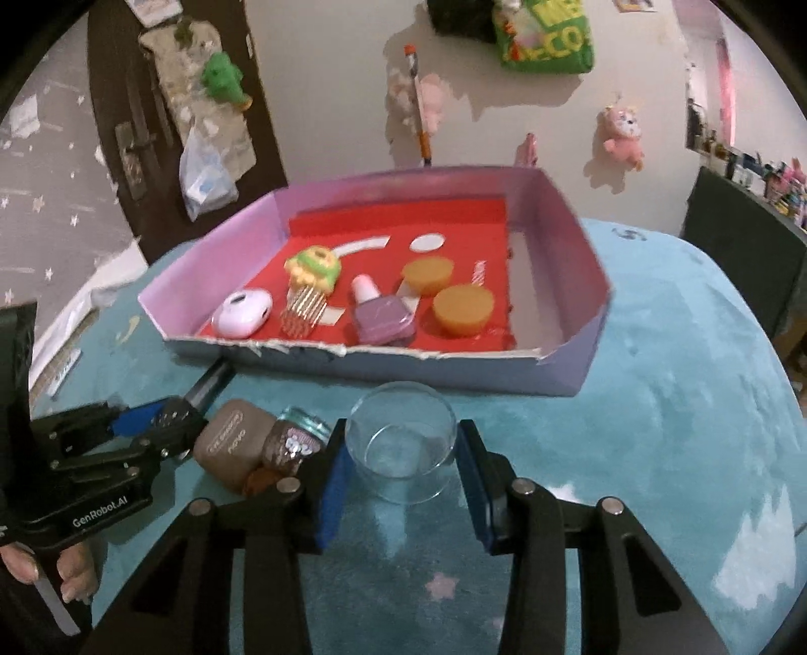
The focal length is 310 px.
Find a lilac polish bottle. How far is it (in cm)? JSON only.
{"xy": [382, 319], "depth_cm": 18.4}
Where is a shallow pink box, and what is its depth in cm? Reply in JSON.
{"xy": [559, 282], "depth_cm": 19.5}
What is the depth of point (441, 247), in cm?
27.4
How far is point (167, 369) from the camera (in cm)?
22.1
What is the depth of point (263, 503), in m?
0.069
